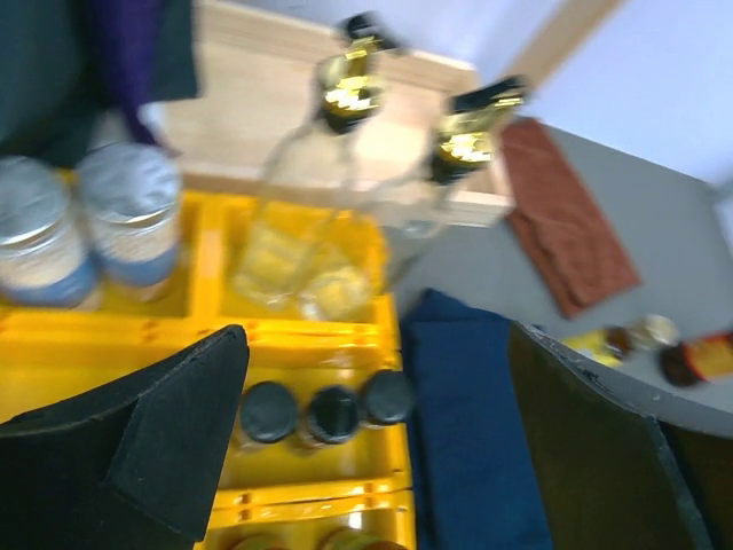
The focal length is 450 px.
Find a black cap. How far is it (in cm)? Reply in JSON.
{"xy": [268, 411], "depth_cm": 29.4}
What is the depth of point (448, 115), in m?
0.226
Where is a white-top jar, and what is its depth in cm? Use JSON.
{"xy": [128, 180], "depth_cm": 27.3}
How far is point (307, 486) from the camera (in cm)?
31.2
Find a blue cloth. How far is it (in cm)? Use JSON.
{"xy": [477, 493], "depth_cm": 39.5}
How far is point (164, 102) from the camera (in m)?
0.473
